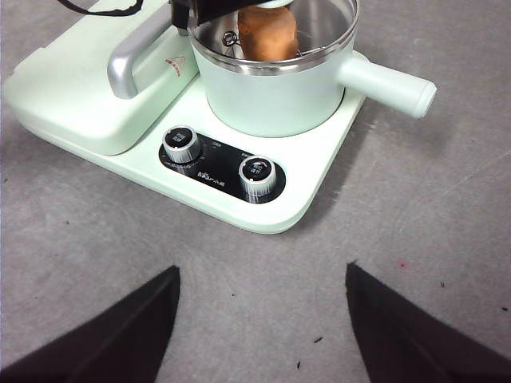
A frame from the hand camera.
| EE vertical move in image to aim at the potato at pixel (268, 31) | Up |
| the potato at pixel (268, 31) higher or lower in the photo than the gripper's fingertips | Higher |
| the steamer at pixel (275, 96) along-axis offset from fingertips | 9 in |
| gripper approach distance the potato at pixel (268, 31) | 10 in |
